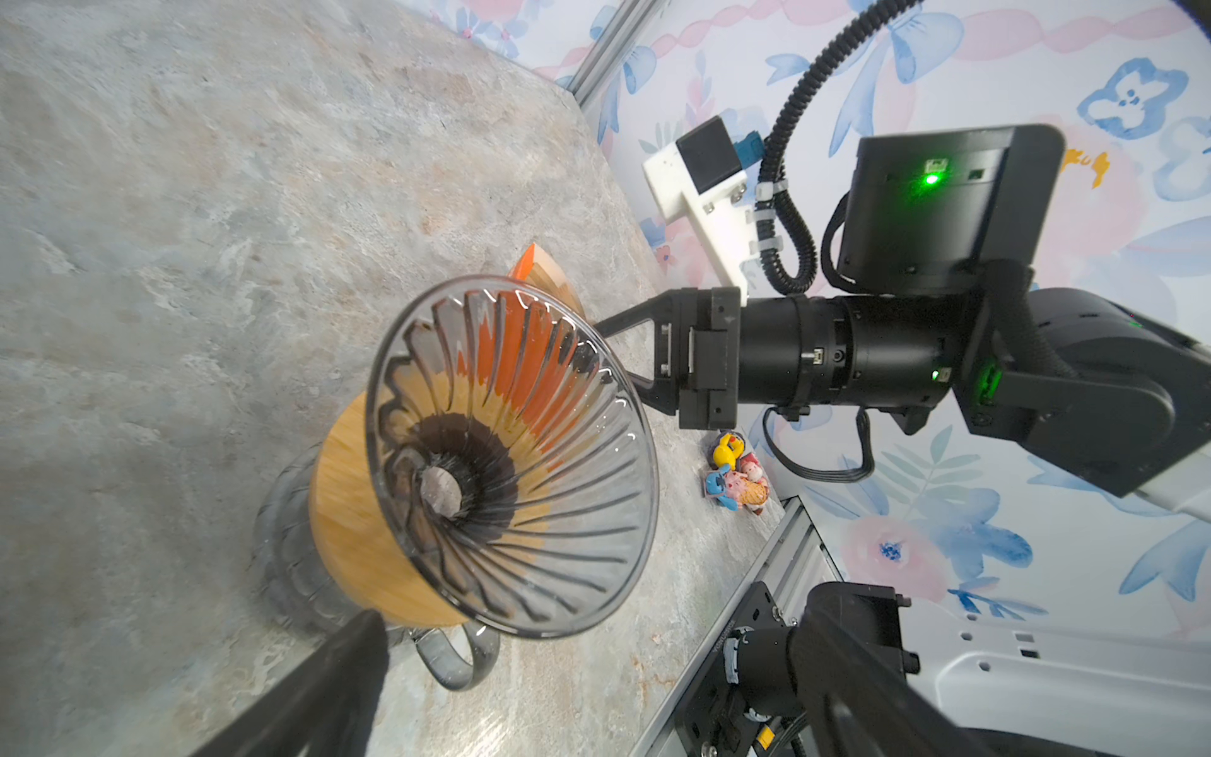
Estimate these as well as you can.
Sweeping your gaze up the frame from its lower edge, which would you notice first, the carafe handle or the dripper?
The carafe handle.
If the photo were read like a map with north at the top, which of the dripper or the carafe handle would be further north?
The dripper.
